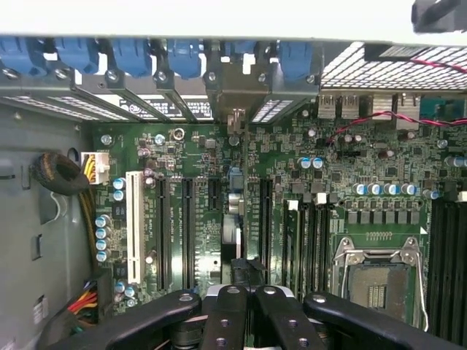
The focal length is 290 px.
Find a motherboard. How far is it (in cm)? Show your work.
Pixel: (328, 207)
Edges: (96, 203), (430, 219)
Span in the image = √((430 - 96)² + (219 - 203)²) = 334 px
Actual span ≈ 27.3 cm
Distance from the camera = focal length · actual span / span in the image = 290 · 27.3 / 334 = 23.7 cm
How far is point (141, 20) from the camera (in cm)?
7.6
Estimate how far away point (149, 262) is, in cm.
22.6
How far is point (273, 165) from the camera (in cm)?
23.1
